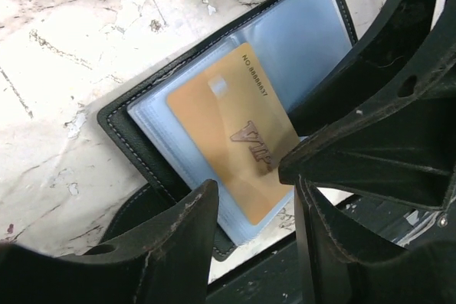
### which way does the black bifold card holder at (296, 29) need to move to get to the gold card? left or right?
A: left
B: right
A

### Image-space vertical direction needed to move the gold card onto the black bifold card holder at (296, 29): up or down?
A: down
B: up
B

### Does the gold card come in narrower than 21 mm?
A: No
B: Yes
A

